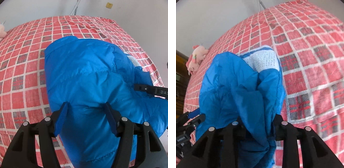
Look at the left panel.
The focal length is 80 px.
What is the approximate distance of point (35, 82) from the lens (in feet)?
0.597

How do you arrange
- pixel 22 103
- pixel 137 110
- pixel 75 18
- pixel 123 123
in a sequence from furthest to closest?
pixel 75 18
pixel 22 103
pixel 137 110
pixel 123 123

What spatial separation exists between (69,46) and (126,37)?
517mm

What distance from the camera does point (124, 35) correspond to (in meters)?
0.456

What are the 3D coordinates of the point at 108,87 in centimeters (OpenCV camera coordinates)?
(4.1, 0.6, 13.0)

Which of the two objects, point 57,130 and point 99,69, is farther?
point 99,69

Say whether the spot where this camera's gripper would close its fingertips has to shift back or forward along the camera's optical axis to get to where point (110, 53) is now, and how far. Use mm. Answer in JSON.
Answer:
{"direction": "forward", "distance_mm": 27}

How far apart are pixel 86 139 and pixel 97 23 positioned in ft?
2.125

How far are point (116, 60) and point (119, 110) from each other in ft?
0.361

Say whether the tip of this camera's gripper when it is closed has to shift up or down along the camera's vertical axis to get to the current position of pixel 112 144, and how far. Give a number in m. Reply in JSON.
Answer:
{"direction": "down", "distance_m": 0.048}

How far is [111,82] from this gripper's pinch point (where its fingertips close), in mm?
61

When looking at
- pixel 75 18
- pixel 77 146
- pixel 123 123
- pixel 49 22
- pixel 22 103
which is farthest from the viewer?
pixel 75 18

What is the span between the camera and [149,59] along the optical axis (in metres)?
0.377

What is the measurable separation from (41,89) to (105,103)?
6.04 inches

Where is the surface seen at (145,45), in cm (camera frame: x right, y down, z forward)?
(91.4, -58.9, 81.6)

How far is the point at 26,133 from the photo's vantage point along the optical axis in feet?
0.158

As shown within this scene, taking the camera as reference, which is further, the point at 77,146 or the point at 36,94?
the point at 36,94

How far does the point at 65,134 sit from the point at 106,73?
0.127 m

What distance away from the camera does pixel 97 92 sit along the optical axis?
12.2 cm

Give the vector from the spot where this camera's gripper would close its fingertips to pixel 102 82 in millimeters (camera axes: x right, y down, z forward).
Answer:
(28, -39, 1)

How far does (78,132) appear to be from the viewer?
10.2 centimetres

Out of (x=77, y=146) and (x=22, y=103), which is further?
(x=22, y=103)

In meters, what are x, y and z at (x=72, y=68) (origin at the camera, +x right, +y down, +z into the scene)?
(-0.020, -0.027, 0.133)

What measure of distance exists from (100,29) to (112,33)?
0.083 metres

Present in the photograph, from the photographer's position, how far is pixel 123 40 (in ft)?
1.311

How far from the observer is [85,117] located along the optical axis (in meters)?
0.111

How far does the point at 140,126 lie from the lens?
6.0 centimetres
